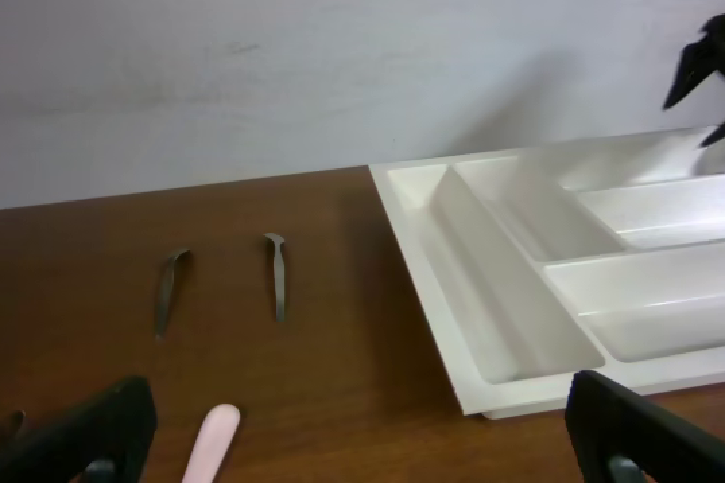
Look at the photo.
Tell the distance of the fingers tips to the pink handle at <213, 443>. Use centimeters. Leave out the unit.
=> 21.4
